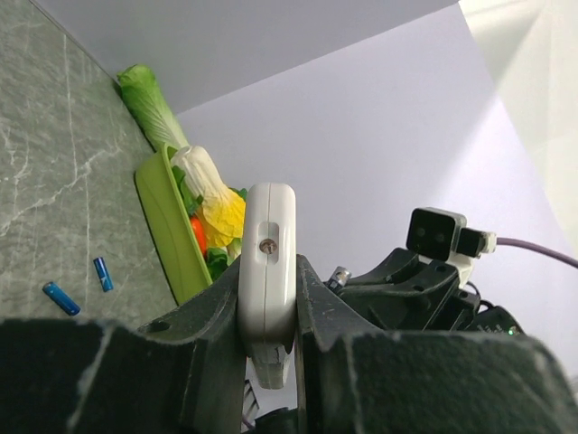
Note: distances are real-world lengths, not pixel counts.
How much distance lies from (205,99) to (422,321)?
2.842ft

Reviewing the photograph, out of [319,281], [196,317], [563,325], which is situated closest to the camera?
[196,317]

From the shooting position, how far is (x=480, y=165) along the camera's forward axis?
2.906 feet

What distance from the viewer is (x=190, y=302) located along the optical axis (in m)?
0.093

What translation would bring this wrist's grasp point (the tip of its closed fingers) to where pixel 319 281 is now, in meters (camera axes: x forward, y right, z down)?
(-0.040, 0.016, 0.002)

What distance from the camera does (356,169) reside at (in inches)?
35.41

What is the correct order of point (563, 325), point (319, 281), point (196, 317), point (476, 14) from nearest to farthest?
1. point (196, 317)
2. point (319, 281)
3. point (563, 325)
4. point (476, 14)

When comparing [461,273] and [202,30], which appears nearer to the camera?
[461,273]

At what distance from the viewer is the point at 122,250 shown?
0.516 m

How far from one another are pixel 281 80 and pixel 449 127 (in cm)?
45.9

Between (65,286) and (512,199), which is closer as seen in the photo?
(65,286)

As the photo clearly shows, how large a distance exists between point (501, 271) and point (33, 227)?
938mm

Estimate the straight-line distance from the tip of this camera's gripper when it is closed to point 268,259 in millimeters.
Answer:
47

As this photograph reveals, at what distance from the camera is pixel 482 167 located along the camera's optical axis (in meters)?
0.884

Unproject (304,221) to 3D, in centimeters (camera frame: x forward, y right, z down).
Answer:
(88.4, 4.2, 0.7)

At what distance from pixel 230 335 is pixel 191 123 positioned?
963mm

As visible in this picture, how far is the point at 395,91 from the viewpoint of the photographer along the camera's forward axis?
926mm

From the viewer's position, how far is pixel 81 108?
1.845ft

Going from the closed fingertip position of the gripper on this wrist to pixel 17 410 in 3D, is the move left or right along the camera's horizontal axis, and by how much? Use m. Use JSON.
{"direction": "left", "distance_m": 0.017}

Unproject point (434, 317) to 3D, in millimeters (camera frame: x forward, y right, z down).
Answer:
(260, 109, 73)

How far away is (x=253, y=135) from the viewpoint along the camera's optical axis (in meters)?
0.938

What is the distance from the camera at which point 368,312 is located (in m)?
0.225

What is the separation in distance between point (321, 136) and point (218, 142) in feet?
0.905

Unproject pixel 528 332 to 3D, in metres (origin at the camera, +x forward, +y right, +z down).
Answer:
(0.837, 0.577, 0.270)

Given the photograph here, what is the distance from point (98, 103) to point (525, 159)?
0.974 metres

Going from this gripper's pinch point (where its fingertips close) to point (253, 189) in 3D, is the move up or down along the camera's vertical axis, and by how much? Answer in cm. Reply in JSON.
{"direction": "up", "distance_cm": 2.7}

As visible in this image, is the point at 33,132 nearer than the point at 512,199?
Yes
